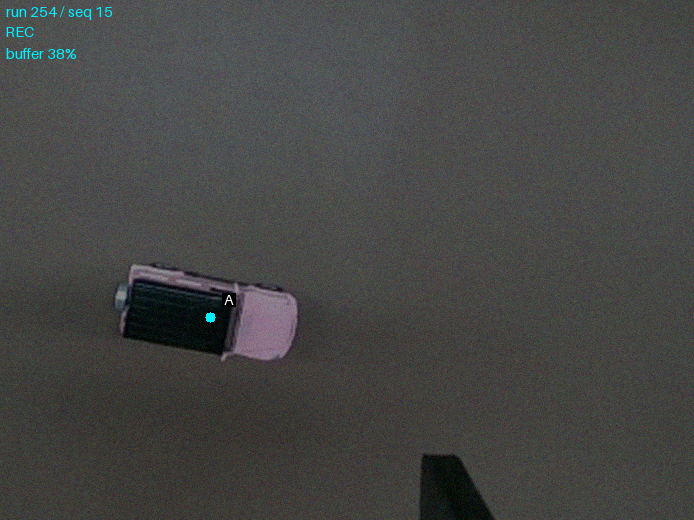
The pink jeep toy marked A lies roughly 36.2 centimetres from the fingertips.
